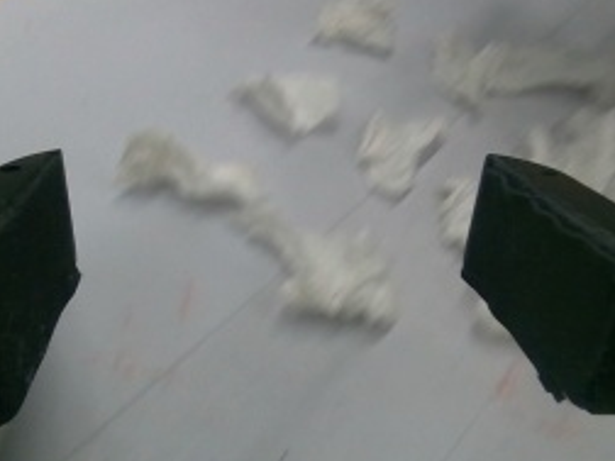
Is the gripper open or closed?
The gripper is open, with its two dark fingers wide apart.

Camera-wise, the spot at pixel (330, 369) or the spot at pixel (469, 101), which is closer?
The spot at pixel (330, 369), by the look of it.

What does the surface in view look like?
It is a flat, pale grey surface with thin lines and a few faint reddish marks.

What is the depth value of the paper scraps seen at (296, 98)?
Looks like 0.30 meters.

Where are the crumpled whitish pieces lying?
On the flat surface

